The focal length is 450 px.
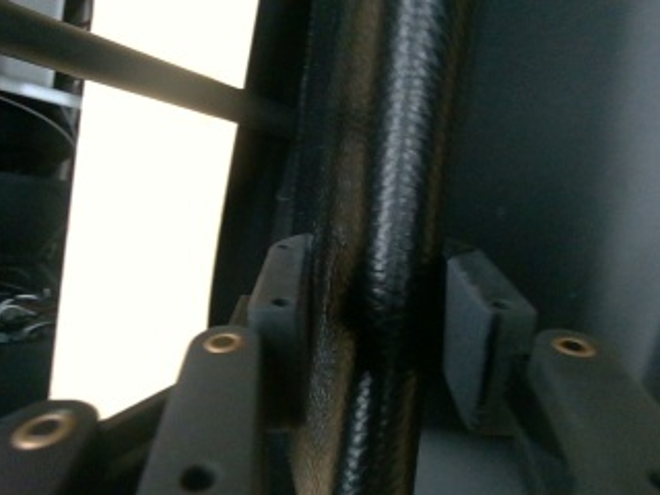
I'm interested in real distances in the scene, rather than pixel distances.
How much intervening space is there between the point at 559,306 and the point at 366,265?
0.078 m

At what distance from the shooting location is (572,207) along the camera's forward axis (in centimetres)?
13.2

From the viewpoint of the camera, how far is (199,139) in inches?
9.43

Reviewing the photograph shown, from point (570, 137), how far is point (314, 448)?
0.112 metres

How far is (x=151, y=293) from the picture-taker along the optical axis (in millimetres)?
269

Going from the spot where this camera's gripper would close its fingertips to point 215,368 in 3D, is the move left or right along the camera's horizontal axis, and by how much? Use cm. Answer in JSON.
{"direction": "left", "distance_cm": 2.6}

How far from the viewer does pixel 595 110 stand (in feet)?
0.419

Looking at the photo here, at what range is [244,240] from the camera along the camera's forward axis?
181mm

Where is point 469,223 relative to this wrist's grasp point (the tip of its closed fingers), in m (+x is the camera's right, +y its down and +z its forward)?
(0.037, -0.015, 0.039)

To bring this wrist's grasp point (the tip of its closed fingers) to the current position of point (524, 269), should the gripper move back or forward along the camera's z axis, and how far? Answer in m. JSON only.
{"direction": "forward", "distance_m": 0.028}

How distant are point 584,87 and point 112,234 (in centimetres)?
27.9

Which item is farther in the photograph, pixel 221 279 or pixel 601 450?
pixel 221 279

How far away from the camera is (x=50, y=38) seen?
0.105 m

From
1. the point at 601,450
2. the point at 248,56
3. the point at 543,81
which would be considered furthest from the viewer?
the point at 248,56

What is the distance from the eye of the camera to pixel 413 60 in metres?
0.086

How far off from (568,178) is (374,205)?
0.253 feet

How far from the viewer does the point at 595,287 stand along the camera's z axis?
12.8 cm

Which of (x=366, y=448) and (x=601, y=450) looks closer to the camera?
(x=601, y=450)

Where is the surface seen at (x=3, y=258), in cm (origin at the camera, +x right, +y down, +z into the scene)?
(-101.1, 3.5, 136.0)

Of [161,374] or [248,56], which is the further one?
[161,374]

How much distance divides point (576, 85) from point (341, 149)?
0.273 ft

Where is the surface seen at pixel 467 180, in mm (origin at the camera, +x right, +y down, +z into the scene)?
(46, -23, 151)

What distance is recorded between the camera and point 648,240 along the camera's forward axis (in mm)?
121

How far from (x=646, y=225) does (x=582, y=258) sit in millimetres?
18

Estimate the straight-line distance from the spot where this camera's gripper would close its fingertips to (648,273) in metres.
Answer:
0.077

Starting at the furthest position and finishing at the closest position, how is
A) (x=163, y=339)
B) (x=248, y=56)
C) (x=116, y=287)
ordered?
1. (x=116, y=287)
2. (x=163, y=339)
3. (x=248, y=56)

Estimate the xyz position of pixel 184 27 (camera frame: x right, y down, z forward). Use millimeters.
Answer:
(-82, -123, 248)
